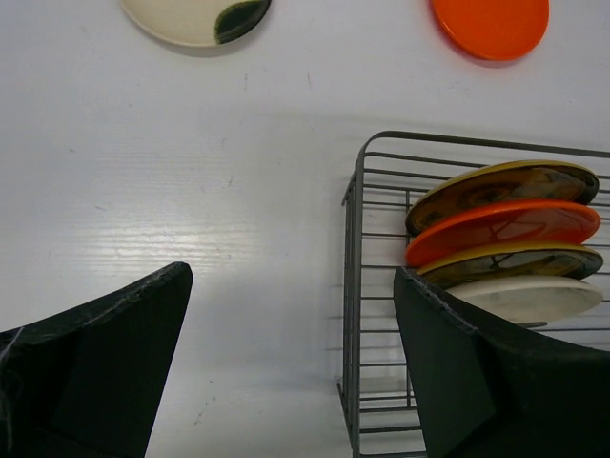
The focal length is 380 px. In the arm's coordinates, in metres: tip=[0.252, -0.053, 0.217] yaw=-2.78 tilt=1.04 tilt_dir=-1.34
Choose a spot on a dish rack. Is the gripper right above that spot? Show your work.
Dish rack: at (391, 176)
Spot straight below the gripper: (251, 281)
Error right in the image ≈ 0.139 m
Error up in the image ≈ 0.109 m
Image right, in the arm's axes = (cos(yaw), sin(yaw)) = (cos(-2.78), sin(-2.78)) = (-0.935, -0.354)
Image up, in the arm's axes = (-sin(yaw), cos(yaw)) = (0.354, -0.935)
Move = error right × image right + error up × image up = 0.139 × (-0.935, -0.354) + 0.109 × (0.354, -0.935) = (-0.091, -0.151) m
Target = tip + move = (0.252, -0.053) + (-0.091, -0.151) = (0.161, -0.204) m
Length of the move = √((-0.091)² + (-0.151)²) = 0.176 m
Lined up (within 0.02 m)? 0.176 ≥ 0.02, so no
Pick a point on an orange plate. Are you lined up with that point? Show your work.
Orange plate: at (547, 219)
Spot straight below the gripper: (251, 281)
Error right in the image ≈ 0.198 m
Error up in the image ≈ 0.044 m
Image right, in the arm's axes = (cos(yaw), sin(yaw)) = (cos(-2.78), sin(-2.78)) = (-0.935, -0.354)
Image up, in the arm's axes = (-sin(yaw), cos(yaw)) = (0.354, -0.935)
Move = error right × image right + error up × image up = 0.198 × (-0.935, -0.354) + 0.044 × (0.354, -0.935) = (-0.170, -0.111) m
Target = tip + move = (0.252, -0.053) + (-0.170, -0.111) = (0.082, -0.164) m
Length of the move = √((-0.170)² + (-0.111)²) = 0.203 m
Lined up (within 0.02 m)? 0.203 ≥ 0.02, so no
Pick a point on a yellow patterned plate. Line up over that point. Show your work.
Yellow patterned plate: at (518, 180)
Spot straight below the gripper: (251, 281)
Error right in the image ≈ 0.176 m
Error up in the image ≈ 0.071 m
Image right, in the arm's axes = (cos(yaw), sin(yaw)) = (cos(-2.78), sin(-2.78)) = (-0.935, -0.354)
Image up, in the arm's axes = (-sin(yaw), cos(yaw)) = (0.354, -0.935)
Move = error right × image right + error up × image up = 0.176 × (-0.935, -0.354) + 0.071 × (0.354, -0.935) = (-0.139, -0.129) m
Target = tip + move = (0.252, -0.053) + (-0.139, -0.129) = (0.113, -0.182) m
Length of the move = √((-0.139)² + (-0.129)²) = 0.190 m
Lined up already (within 0.02 m)? 0.190 ≥ 0.02, so no
